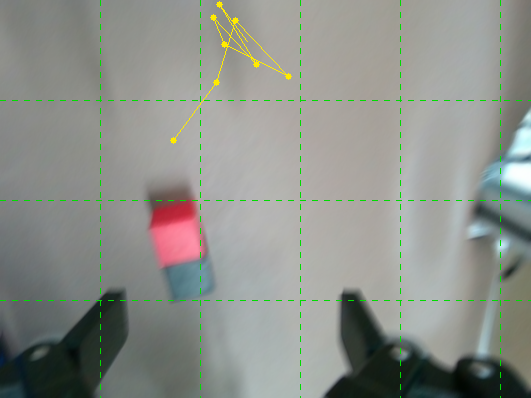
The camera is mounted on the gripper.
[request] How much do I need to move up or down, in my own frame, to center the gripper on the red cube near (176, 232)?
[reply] Up: 0.015 m
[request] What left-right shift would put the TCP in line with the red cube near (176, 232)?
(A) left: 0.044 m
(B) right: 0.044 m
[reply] A
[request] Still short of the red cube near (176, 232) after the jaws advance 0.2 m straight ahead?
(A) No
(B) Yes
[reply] A
